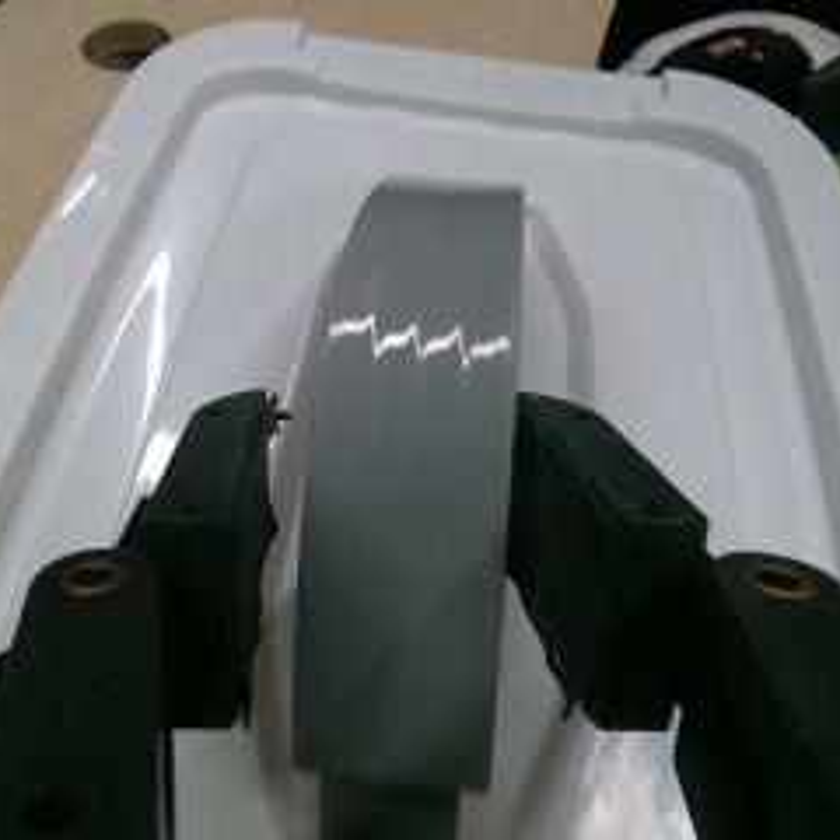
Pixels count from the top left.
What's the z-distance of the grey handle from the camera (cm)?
Around 9.6 cm
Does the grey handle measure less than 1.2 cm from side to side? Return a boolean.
False
